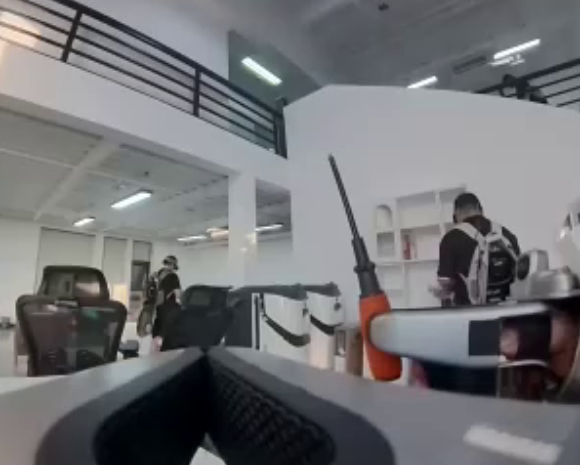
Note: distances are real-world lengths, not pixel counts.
Distance, point [323, 126] to point [118, 71]? A rough figure will do. Spell it out. Two hundred sixty-one centimetres
What's the range from the camera to point [403, 61]? A rough figure will do. Spell it out. Five hundred ninety-two centimetres
screwdriver visible? Yes
